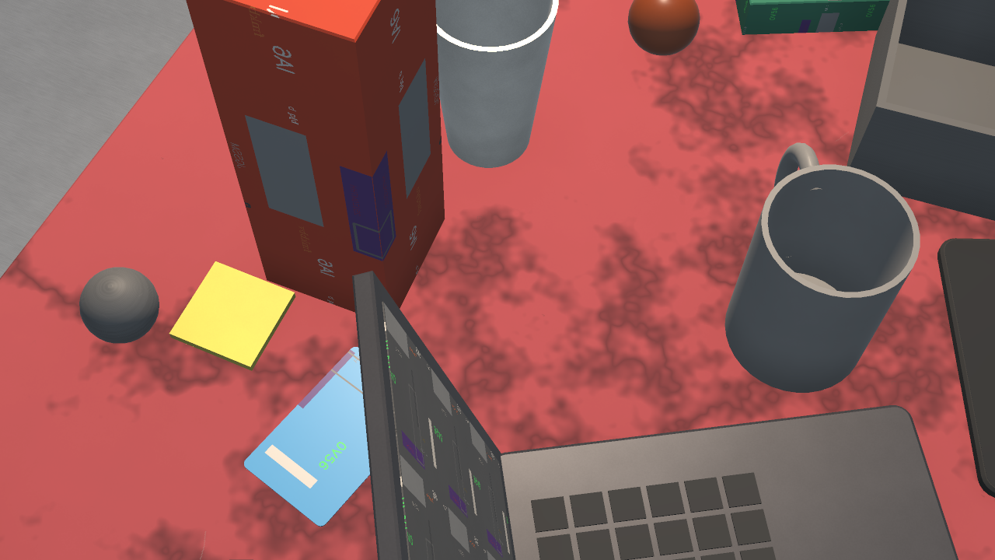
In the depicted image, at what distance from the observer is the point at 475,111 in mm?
673

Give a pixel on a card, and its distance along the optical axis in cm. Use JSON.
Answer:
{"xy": [319, 446], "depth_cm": 63.7}

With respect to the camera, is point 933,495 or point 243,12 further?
point 933,495

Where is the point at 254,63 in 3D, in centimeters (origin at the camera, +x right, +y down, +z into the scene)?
(-9.9, -8.8, 51.4)

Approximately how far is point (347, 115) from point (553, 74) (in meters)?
0.265

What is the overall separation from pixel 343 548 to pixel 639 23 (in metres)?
0.348

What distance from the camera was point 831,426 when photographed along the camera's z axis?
634 mm

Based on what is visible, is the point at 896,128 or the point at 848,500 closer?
the point at 848,500

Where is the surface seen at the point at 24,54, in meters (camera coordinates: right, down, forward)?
(-0.711, -0.338, 1.893)

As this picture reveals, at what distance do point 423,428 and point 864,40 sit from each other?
44.4 centimetres

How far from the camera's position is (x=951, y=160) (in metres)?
0.681

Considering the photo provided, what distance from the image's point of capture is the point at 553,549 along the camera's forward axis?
599 millimetres

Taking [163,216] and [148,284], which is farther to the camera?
[163,216]

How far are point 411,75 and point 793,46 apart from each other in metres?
0.313

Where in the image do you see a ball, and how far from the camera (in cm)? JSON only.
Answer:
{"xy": [119, 305], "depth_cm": 63.5}

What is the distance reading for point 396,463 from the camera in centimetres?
42.8

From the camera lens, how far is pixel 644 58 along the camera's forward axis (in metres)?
0.768

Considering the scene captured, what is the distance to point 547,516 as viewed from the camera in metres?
0.607

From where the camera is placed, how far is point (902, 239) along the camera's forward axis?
0.602 meters
